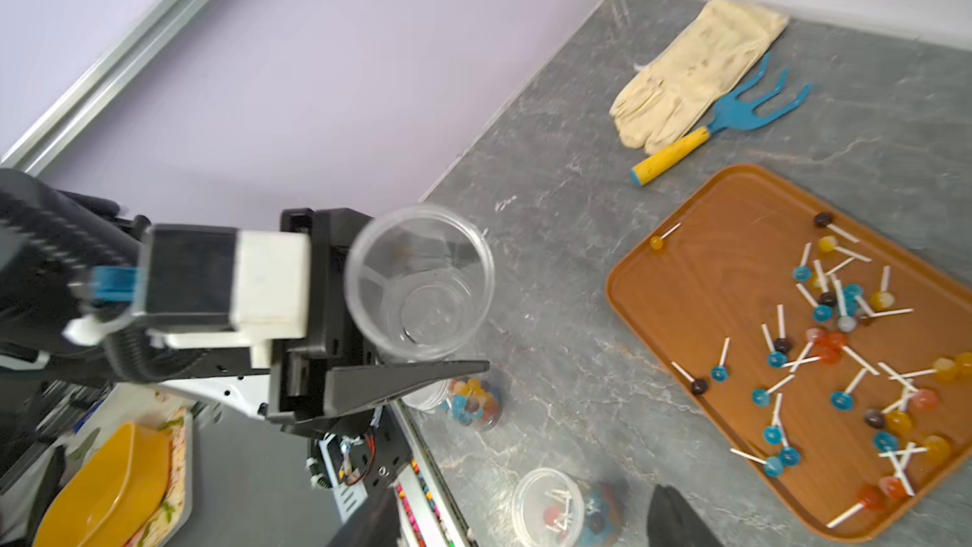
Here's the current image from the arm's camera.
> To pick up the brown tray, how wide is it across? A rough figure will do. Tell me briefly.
roughly 22 cm
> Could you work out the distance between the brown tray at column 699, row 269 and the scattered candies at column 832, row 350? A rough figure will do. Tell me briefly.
Estimated: 14 cm.
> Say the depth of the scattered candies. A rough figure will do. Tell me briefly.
Around 37 cm.
